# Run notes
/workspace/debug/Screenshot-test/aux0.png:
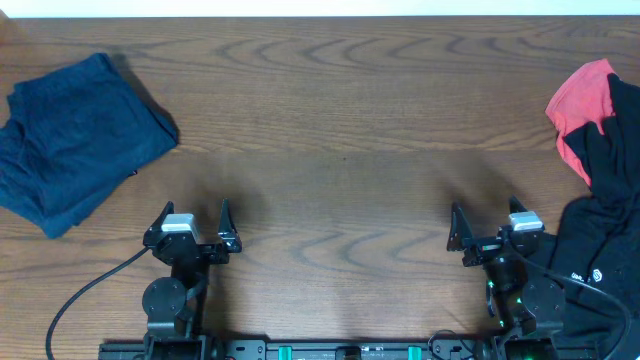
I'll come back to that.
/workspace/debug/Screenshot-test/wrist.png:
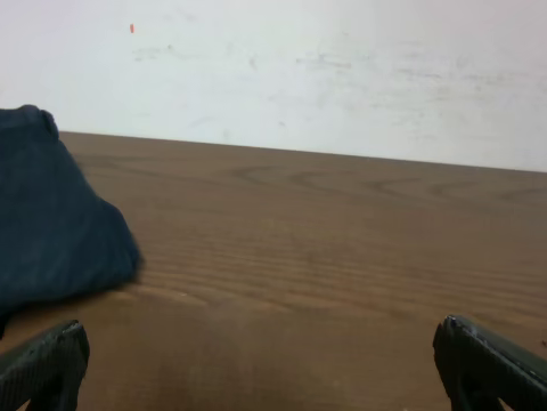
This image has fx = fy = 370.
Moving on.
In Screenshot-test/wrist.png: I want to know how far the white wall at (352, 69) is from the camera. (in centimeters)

55.6 centimetres.

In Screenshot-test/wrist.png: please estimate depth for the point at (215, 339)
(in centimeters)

28.8 centimetres.

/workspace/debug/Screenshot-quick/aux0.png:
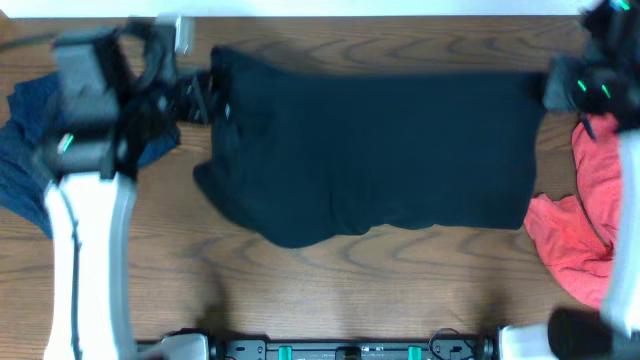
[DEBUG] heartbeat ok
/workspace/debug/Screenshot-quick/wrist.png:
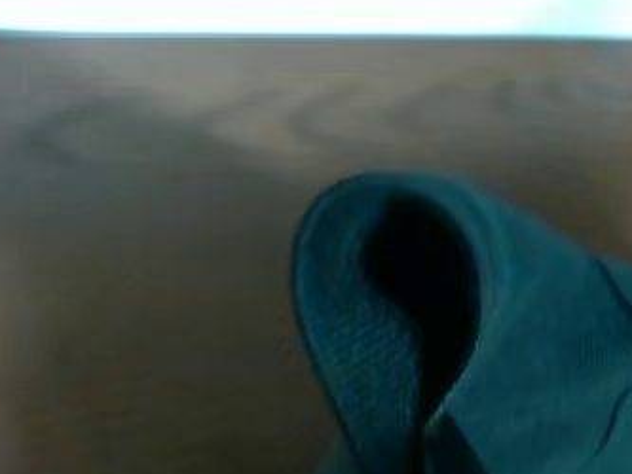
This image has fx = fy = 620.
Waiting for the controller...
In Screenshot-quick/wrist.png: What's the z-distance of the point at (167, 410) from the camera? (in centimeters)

41.6 centimetres.

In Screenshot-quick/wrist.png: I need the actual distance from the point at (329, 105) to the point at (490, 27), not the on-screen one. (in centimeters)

24.0 centimetres.

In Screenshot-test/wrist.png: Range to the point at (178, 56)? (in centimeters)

54.7 centimetres.

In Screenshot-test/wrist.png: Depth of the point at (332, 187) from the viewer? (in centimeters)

52.2 centimetres.

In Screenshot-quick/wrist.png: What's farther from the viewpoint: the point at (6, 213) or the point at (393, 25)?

The point at (393, 25).

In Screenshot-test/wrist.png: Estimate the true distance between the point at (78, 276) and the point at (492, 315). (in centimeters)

35.7 centimetres.

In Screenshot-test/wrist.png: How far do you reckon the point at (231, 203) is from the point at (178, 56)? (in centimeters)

25.3 centimetres.

